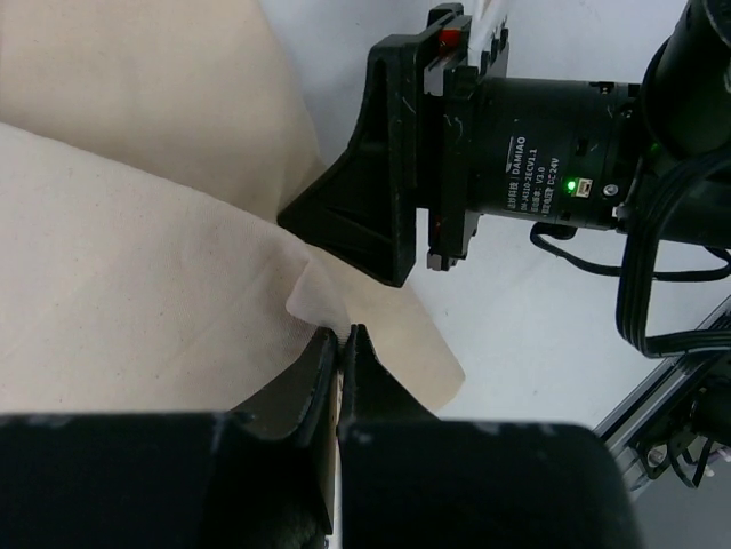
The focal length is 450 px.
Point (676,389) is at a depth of 482 mm.
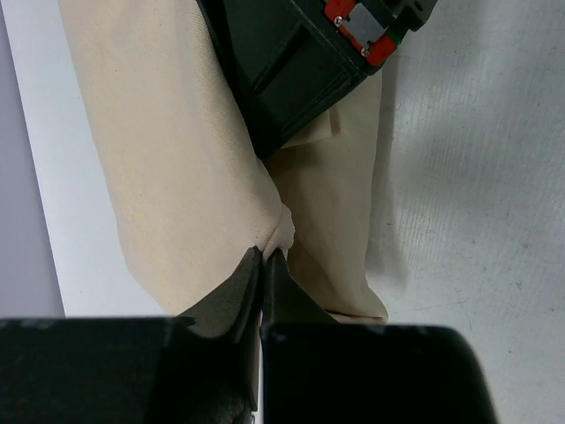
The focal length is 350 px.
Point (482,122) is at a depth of 181 mm.
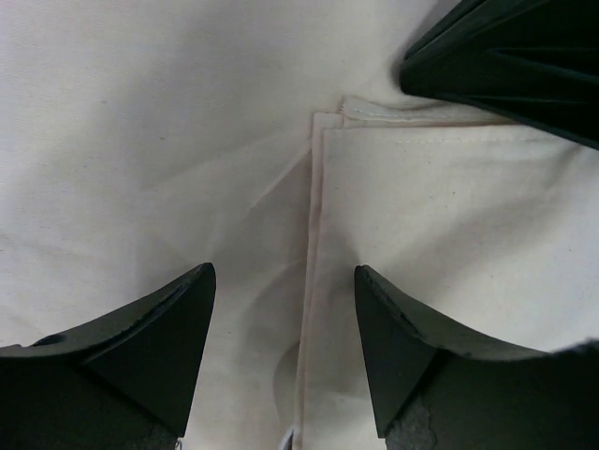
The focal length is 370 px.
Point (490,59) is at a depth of 116 mm.
